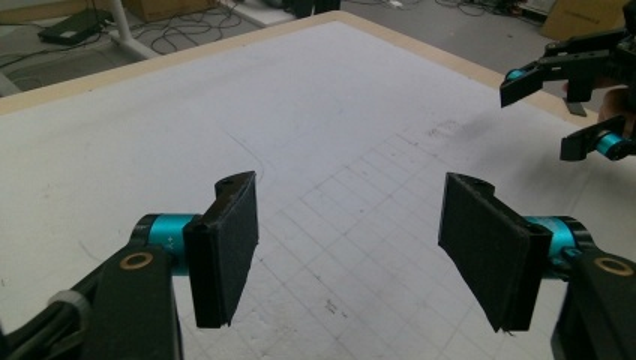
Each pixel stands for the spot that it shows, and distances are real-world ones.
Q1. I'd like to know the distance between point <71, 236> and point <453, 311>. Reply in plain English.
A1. Straight line: 263 mm.

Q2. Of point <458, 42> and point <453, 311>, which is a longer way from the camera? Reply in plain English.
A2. Point <458, 42> is further.

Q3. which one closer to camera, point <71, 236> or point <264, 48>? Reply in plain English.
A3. Point <71, 236>, by the look of it.

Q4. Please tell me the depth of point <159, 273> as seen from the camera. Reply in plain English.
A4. About 62 mm from the camera.

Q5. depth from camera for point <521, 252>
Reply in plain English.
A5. Roughly 67 mm.

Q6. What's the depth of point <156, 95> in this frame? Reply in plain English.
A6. It's about 351 mm away.

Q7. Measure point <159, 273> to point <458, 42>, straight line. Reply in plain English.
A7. Somewhere around 2559 mm.

